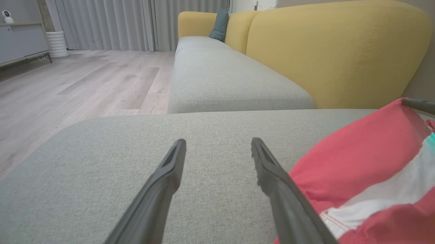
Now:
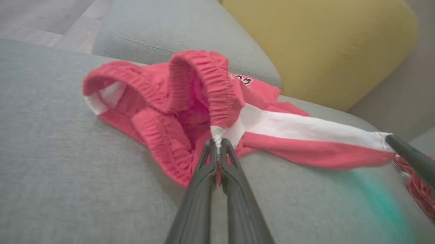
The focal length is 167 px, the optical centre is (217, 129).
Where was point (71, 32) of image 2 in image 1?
[143, 105]
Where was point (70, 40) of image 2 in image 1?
[144, 111]
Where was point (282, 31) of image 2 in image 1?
[301, 59]
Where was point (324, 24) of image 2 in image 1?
[334, 44]
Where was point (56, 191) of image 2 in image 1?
[192, 168]
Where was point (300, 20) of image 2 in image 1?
[313, 46]
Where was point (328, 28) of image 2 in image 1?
[338, 46]
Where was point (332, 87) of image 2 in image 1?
[362, 90]
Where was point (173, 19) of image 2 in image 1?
[215, 79]
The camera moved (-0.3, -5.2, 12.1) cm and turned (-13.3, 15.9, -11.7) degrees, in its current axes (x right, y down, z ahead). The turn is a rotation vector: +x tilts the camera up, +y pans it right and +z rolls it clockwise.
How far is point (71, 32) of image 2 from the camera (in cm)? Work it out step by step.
Same point in image 1: (143, 105)
Lens distortion: too large to triangulate
Depth: about 83.9 cm
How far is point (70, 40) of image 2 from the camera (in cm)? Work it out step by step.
Same point in image 1: (144, 111)
Lens distortion: too large to triangulate
Depth: about 79.1 cm
